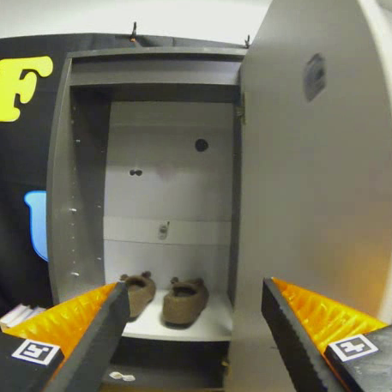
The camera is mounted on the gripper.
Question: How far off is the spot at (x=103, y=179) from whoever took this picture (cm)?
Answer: 71.8 centimeters

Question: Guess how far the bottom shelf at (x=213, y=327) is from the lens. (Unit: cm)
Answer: 53.7 centimeters

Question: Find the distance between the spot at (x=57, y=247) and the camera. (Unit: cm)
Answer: 46.5 centimeters

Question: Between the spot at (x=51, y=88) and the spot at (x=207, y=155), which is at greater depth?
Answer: the spot at (x=51, y=88)

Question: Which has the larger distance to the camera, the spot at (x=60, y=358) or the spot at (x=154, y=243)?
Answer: the spot at (x=154, y=243)

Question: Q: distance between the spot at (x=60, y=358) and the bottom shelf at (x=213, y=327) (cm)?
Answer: 53.7 centimeters

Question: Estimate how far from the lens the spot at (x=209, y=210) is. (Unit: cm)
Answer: 74.1 centimeters

